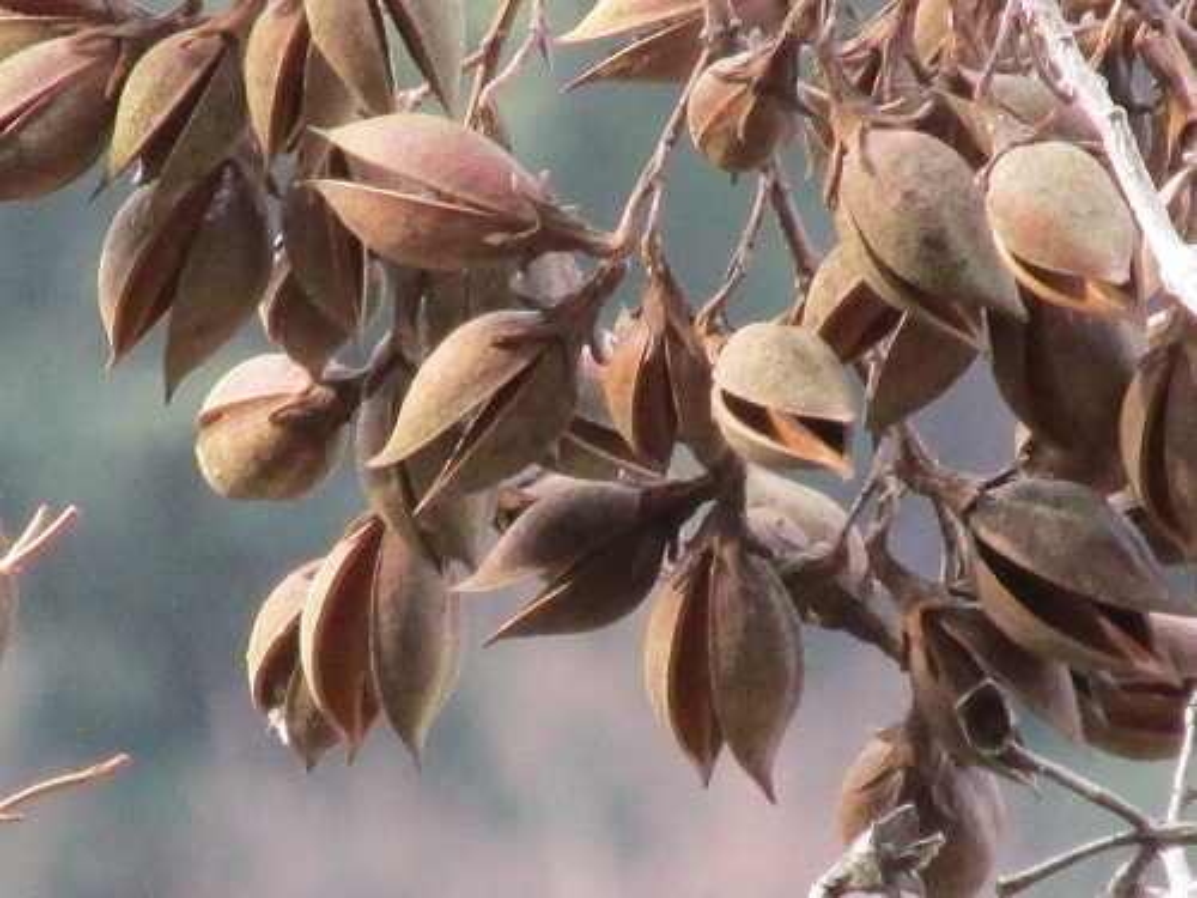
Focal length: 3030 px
- the depth at the shriveled pod at pixel column 444, row 195 in millimeters?
- 394 millimeters
- Any idea how far the spot at pixel column 1044, row 185 is from the shriveled pod at pixel column 444, row 195 in millimeters?
- 78 millimeters
- depth check: the thin twig at pixel column 740, row 252 vs the spot at pixel column 1076, row 255, which is farther
- the thin twig at pixel column 740, row 252
- what's the real distance the spot at pixel column 1138, row 456 to the thin twig at pixel column 740, row 252
Answer in millimeters.
- 78 millimeters
- Can you tell how far the spot at pixel column 1138, row 456 is from the camera in millimeters?
- 383 millimeters
- Measure the straight-line distance from the spot at pixel column 429, row 532 to the spot at pixel column 1076, row 255. Answer in millimeters.
- 98 millimeters
- So is the spot at pixel column 1044, row 185 further from the camera than 600 millimeters, would you say? Write 1 for yes and 0 for no.
- 0
- Compute the depth of the spot at pixel column 429, row 532 in camera coordinates. Answer in millimeters.
- 410 millimeters
